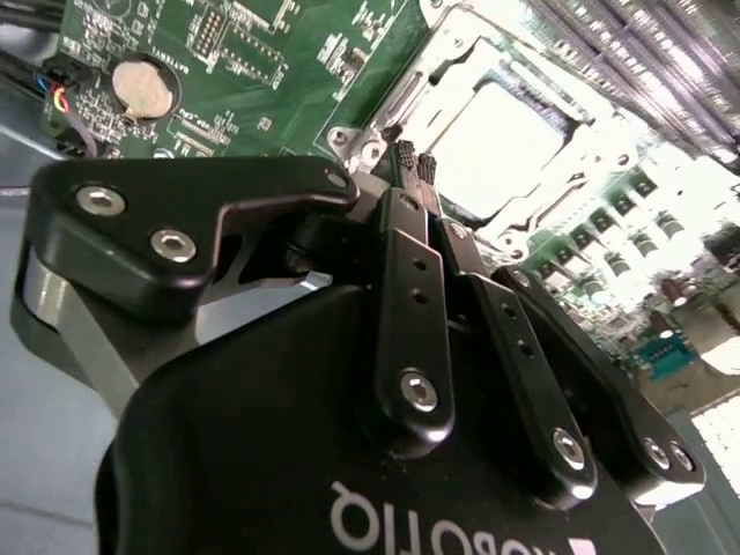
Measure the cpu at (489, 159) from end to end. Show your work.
Actual size ≈ 4.1 cm
Edges: (455, 200), (531, 110)
Size in the image = sqrt((531 - 455)^2 + (200 - 110)^2) = 118 px
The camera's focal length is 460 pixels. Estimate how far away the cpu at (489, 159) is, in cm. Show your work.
Distance from the camera = focal length * actual size / size in the image = 460 * 4.1 / 118 = 16.0 cm
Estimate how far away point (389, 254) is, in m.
0.097
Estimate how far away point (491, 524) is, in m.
0.066
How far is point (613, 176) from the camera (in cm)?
18.0
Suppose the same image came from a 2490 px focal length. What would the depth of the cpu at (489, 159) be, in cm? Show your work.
Distance from the camera = focal length * actual size / size in the image = 2490 * 4.1 / 118 = 86.5 cm
